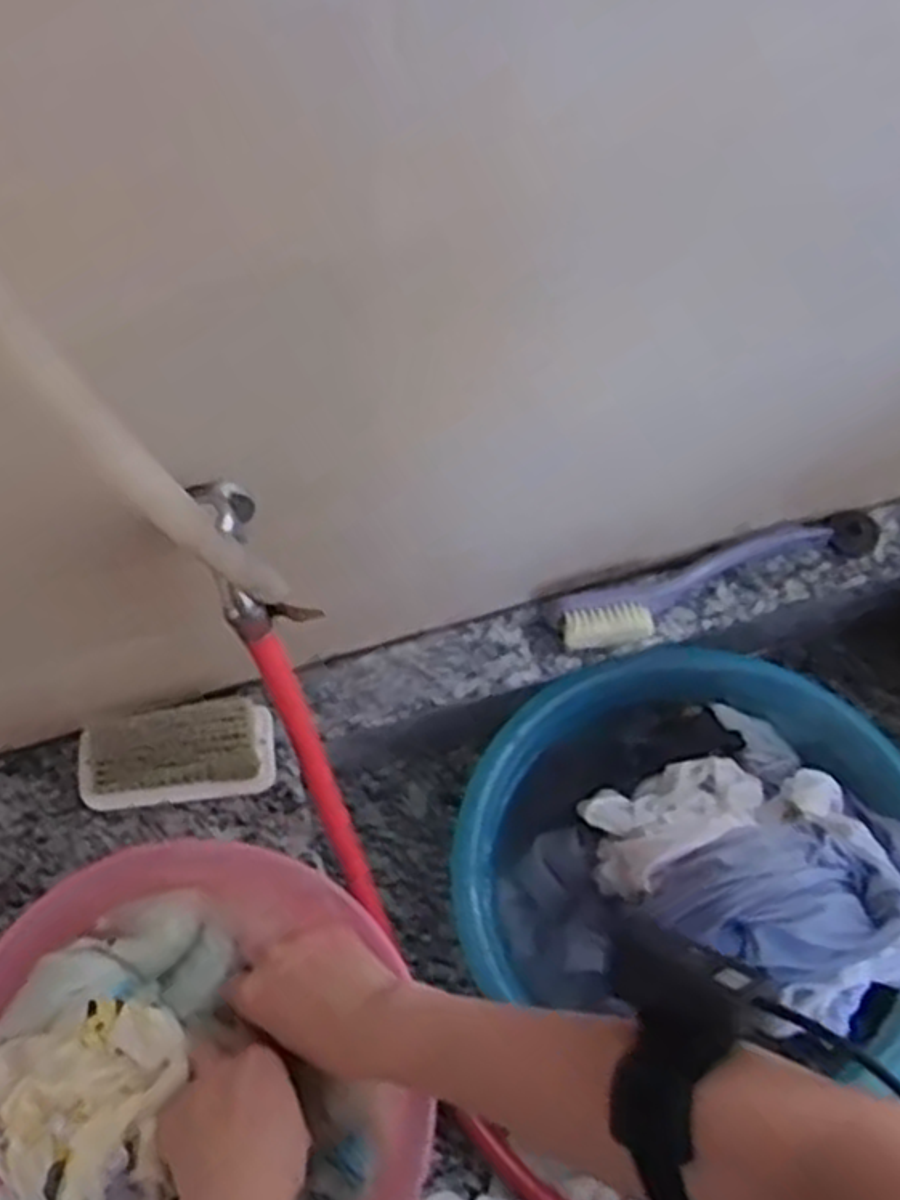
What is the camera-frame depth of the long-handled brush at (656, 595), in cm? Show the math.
Opposite edges: (562, 631), (828, 543)
Physical size parallel to the image plane: about 20.6 cm
Size in the image = sqrt((828 - 562)^2 + (631 - 543)^2) = 280 px
Focal length: about 1130 px
Depth = focal length * physical size / size in the image = 1130 * 20.6 / 280 = 83.1 cm
